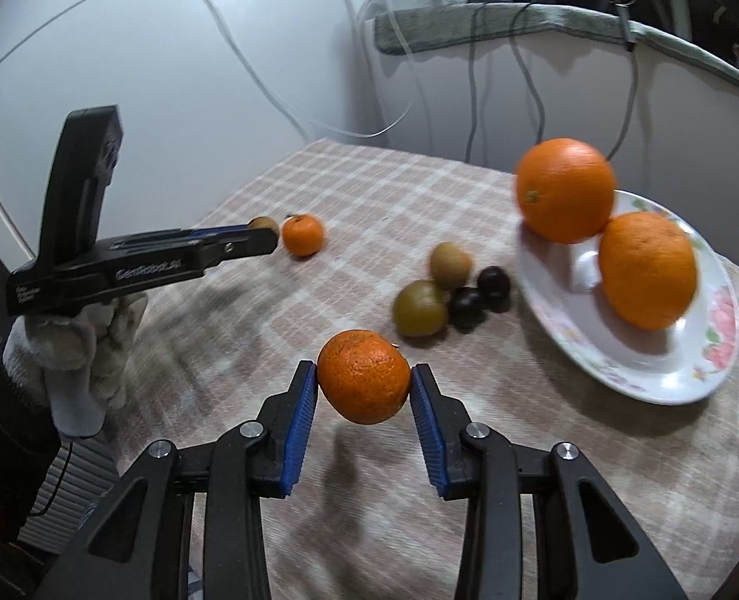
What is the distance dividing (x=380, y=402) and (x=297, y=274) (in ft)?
0.541

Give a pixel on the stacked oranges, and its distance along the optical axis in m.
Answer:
(565, 189), 0.131 m

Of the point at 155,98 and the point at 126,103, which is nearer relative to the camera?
the point at 126,103

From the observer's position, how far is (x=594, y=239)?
0.600ft

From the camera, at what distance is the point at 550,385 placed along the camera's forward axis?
143 mm

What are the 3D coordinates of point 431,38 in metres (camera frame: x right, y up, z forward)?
(0.102, 0.407, 0.349)

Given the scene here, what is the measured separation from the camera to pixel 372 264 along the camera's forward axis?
23.6 centimetres

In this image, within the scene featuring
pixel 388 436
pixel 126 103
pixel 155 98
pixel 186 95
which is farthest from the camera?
pixel 186 95

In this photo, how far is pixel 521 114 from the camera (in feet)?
1.210

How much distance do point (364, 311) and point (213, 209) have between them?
0.319m

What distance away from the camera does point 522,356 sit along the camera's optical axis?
0.159 m

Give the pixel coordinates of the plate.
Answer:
(660,373)

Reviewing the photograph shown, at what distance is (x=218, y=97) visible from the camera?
12.70 inches

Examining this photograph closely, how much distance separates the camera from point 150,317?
0.833 feet

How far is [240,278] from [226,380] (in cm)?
10.5

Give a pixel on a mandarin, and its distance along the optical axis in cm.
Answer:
(364, 376), 10.5 cm

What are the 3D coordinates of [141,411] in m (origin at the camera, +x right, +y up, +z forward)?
(-0.176, -0.089, 0.181)

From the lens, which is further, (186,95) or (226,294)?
(186,95)

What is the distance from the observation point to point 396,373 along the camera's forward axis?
0.360 feet

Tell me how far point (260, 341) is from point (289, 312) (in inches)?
1.19
